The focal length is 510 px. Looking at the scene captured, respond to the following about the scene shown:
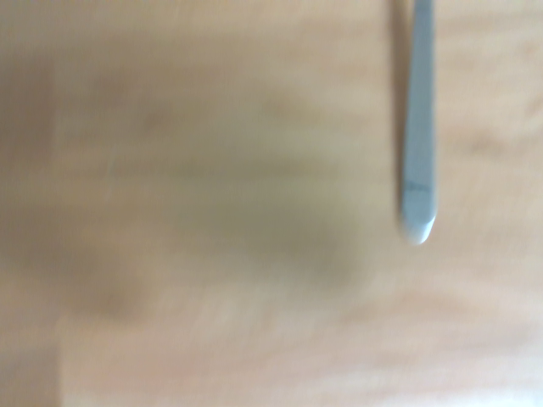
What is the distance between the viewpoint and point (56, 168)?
20.6cm

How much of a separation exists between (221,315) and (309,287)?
3.6 cm

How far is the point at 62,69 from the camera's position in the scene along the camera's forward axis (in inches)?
8.15

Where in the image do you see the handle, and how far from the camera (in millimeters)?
(418, 144), 205 millimeters

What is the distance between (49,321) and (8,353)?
0.79 inches

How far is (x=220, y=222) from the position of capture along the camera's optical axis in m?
0.205

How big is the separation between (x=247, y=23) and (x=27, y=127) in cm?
9.7

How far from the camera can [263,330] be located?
0.670 ft

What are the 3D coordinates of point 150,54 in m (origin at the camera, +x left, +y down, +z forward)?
(0.048, -0.060, 0.207)

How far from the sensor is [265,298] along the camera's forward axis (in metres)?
0.205

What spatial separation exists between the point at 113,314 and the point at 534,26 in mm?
203

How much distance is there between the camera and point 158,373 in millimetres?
204

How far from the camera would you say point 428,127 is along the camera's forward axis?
20.5 cm

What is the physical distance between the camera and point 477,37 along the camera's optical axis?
20.6 cm

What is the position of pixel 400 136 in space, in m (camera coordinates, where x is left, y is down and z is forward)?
(-0.052, -0.027, 0.205)
